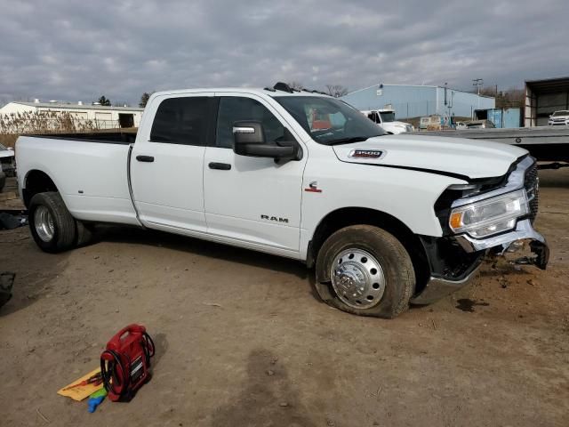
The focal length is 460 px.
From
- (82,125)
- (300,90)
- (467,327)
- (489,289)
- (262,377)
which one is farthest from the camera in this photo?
(82,125)

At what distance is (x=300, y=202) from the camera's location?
12.7 feet

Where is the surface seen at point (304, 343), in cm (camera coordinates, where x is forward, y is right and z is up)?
(339, 15, -96)

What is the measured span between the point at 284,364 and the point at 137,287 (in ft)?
7.09

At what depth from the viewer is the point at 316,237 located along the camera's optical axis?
3924mm

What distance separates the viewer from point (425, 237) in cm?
331

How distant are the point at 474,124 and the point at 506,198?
3185 cm

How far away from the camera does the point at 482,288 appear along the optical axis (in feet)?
13.9

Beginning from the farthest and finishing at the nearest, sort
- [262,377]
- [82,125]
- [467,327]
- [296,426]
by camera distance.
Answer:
[82,125] > [467,327] > [262,377] > [296,426]

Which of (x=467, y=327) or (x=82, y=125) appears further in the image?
(x=82, y=125)

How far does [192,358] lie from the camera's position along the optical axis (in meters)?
3.26

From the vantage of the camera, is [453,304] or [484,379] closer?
[484,379]

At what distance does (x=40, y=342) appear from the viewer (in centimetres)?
360

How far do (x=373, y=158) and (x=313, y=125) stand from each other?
79 cm

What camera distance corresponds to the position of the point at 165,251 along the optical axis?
587 centimetres

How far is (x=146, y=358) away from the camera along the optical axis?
9.74 feet

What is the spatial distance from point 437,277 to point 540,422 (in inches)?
45.5

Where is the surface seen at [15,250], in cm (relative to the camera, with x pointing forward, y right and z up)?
(631, -371, -51)

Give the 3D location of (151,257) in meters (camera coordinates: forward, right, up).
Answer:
(5.66, -1.64, -0.54)

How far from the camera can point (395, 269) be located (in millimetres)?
3479

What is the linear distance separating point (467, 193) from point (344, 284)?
1.18 meters

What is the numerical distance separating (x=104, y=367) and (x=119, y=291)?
1.91 metres

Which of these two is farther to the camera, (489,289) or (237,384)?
(489,289)
